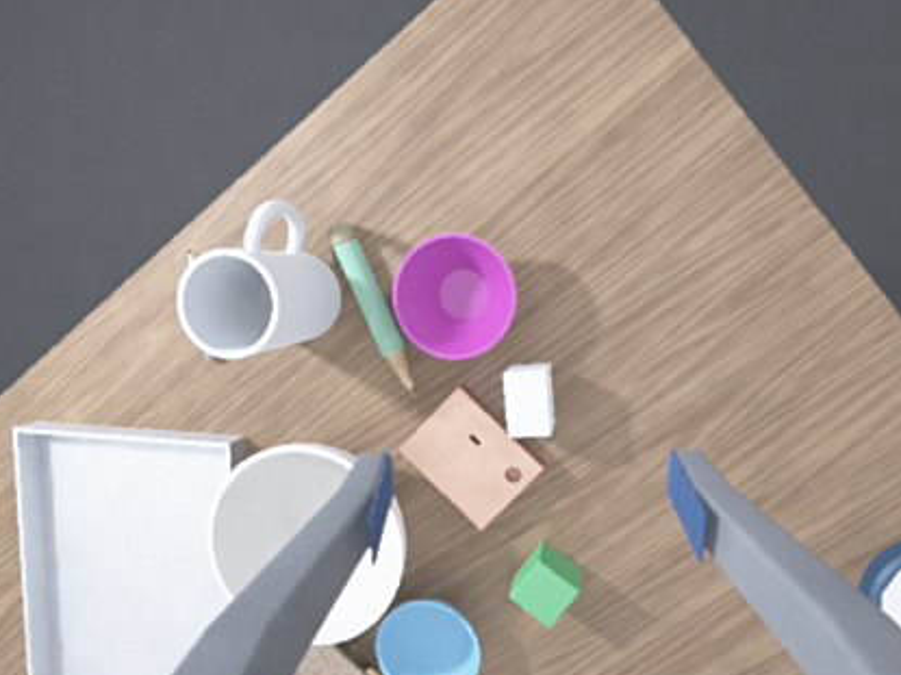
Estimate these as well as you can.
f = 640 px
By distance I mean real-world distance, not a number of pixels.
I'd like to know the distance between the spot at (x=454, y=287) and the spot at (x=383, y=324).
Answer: 6.0 cm.
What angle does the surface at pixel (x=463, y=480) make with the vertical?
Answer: 90°.
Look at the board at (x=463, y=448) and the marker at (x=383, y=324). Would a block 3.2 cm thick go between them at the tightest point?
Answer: No.
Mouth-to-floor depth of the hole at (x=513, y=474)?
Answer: 0.9 cm.
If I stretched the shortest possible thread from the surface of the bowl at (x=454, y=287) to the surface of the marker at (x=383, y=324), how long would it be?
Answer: 2.6 cm.
